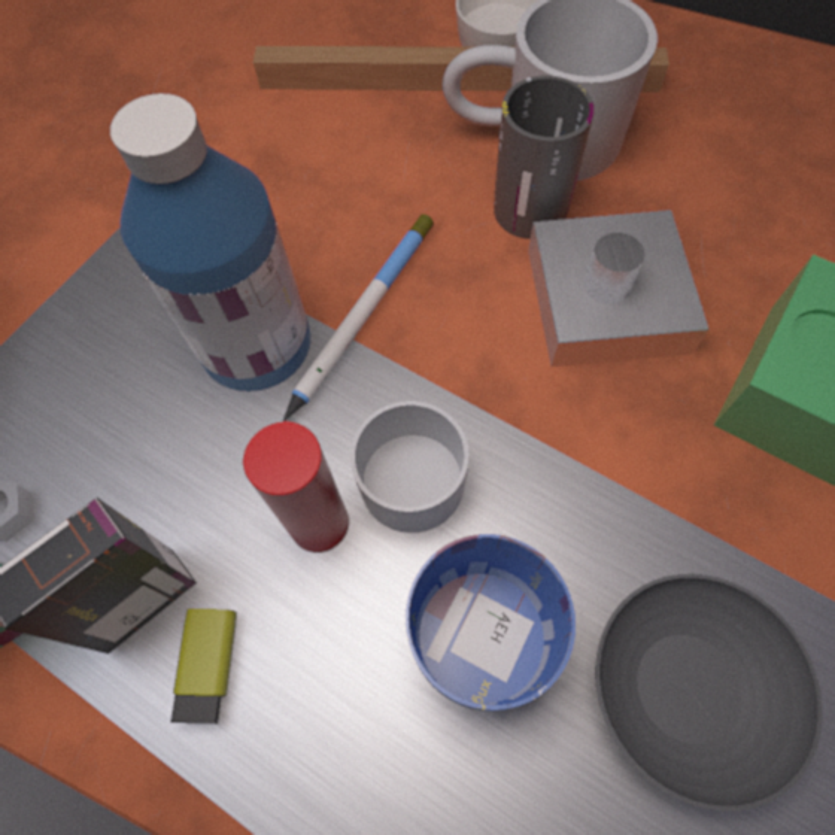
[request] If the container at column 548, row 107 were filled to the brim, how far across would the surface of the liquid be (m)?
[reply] 0.04
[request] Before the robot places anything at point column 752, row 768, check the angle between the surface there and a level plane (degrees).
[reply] 43
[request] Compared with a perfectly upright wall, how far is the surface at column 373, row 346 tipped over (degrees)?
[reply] 86
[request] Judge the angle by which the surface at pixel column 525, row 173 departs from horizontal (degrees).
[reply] 90
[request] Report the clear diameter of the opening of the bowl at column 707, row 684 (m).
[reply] 0.09
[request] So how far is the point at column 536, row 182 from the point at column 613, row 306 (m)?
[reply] 0.08
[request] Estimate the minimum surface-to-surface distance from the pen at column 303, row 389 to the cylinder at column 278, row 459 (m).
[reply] 0.04
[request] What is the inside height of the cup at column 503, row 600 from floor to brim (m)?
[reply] 0.05
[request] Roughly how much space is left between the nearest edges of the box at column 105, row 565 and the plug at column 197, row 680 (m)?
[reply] 0.01
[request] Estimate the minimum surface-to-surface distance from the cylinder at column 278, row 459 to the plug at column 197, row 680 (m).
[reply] 0.04
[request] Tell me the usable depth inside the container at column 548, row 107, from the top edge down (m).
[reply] 0.07
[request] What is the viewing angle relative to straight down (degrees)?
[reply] 25
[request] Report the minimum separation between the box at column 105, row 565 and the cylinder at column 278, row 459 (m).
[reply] 0.05
